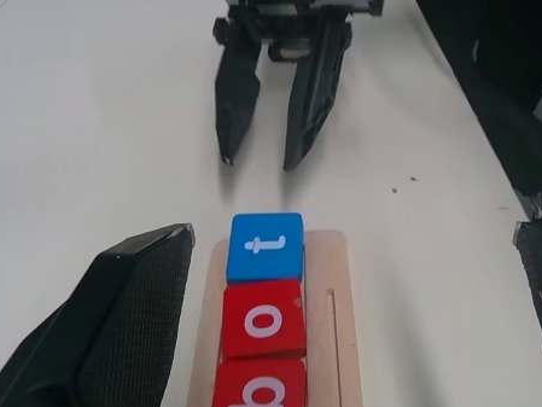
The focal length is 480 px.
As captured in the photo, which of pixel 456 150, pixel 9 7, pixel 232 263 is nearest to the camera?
pixel 232 263

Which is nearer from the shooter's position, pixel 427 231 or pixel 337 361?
pixel 337 361

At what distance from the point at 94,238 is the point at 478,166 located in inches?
7.65

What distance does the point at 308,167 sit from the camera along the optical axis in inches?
9.87

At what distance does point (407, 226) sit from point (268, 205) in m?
0.07

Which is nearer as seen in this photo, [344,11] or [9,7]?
[344,11]

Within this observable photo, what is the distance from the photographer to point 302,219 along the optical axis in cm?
20.6

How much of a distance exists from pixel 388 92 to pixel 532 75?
69.6 cm

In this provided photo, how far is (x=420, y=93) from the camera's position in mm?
283

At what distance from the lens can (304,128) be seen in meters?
0.22

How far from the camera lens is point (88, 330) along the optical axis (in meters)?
0.07

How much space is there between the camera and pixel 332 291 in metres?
0.19

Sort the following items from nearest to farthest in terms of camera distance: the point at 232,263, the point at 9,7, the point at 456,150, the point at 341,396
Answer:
the point at 341,396, the point at 232,263, the point at 456,150, the point at 9,7

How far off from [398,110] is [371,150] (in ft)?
0.13

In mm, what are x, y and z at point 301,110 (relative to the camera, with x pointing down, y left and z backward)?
(-43, -14, -219)

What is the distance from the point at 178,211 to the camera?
24.4 centimetres

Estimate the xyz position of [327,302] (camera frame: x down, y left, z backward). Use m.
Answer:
(0.039, -0.022, -0.187)

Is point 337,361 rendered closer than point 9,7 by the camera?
Yes

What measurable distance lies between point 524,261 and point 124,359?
8.0 centimetres

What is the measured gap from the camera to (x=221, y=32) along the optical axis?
0.811 ft

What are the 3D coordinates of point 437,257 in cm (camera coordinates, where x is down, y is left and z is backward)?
(2.4, -7.1, -19.8)

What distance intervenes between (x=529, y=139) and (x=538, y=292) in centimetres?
90.3

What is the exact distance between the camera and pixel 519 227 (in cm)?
9.8
